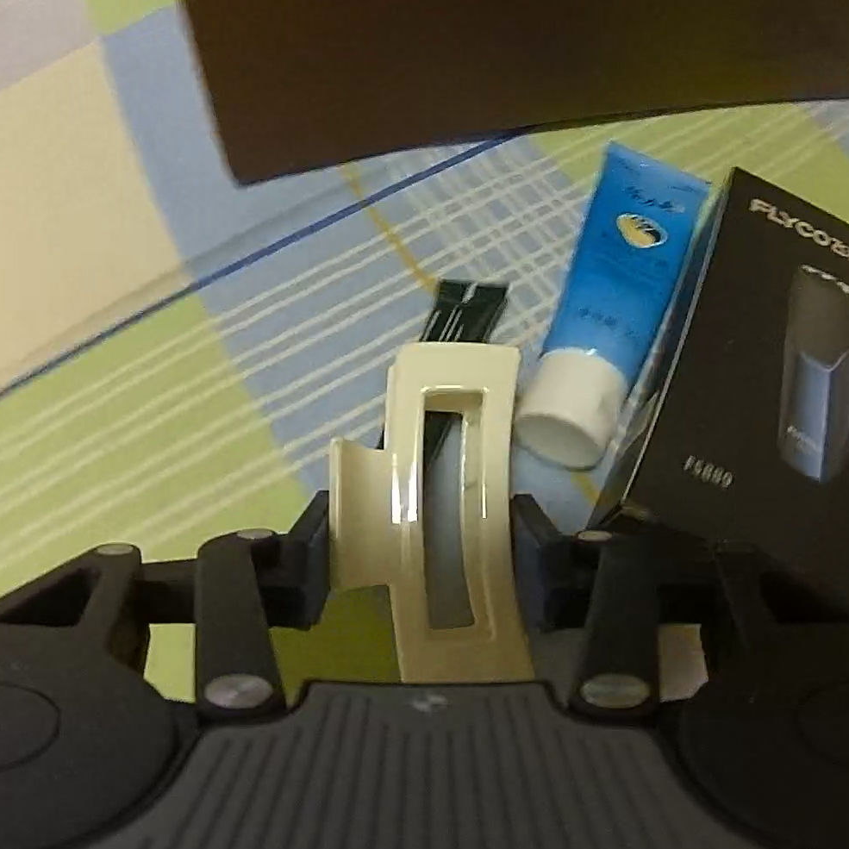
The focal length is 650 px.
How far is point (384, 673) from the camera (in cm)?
14.8
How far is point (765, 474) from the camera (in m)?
0.136
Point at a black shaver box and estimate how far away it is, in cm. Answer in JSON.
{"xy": [786, 386], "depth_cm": 14.6}
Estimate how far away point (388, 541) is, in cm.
13.6
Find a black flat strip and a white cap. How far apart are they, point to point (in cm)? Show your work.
Black flat strip: at (463, 309), depth: about 19.9 cm
White cap: at (572, 407), depth: about 16.1 cm
Gap in the image plane: about 3.8 cm
Depth gap = 19.9 - 16.1 = 3.8 cm
Straight-line distance = sqrt(gap in the image plane^2 + depth gap^2) = sqrt(3.8^2 + 3.8^2) = 5.4 cm
